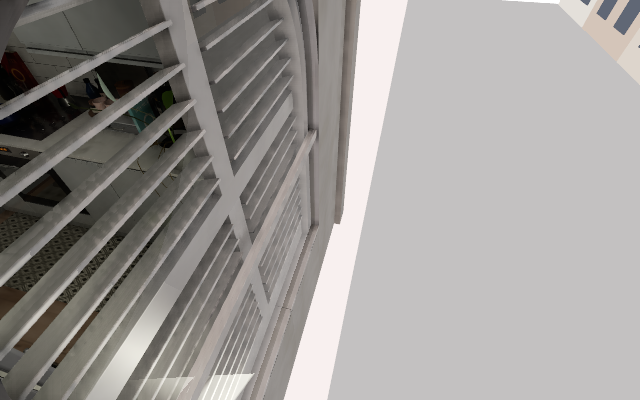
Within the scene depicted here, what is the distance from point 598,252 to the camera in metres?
5.967

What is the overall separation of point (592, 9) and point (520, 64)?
21.597ft

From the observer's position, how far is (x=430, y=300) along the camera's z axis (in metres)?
5.282

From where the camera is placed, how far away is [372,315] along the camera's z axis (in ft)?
16.728

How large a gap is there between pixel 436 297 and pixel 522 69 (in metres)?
10.852

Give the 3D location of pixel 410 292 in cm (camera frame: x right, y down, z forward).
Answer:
(157.9, 161.4, 538.4)

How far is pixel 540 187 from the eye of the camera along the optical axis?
722.8cm

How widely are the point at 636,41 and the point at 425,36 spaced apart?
7.567 m

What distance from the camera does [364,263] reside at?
5790 mm

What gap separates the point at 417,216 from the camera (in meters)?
6.601

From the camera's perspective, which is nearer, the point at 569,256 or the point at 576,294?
the point at 576,294

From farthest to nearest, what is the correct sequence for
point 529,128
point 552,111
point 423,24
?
point 423,24 > point 552,111 > point 529,128

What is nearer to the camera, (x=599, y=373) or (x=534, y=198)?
(x=599, y=373)

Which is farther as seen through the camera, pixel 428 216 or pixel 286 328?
pixel 428 216

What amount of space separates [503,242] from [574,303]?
144.3cm

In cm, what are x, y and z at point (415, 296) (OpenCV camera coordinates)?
(165.0, 166.7, 533.2)

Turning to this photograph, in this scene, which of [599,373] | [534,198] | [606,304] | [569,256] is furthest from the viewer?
[534,198]

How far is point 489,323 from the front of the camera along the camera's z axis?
5.009 m

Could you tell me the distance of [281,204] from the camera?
103.4 cm

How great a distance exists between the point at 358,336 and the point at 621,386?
147.37 inches

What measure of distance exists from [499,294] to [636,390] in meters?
1.980

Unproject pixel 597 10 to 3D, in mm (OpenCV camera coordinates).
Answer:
(12647, -8637, 14065)

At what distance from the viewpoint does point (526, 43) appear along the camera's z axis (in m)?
13.611
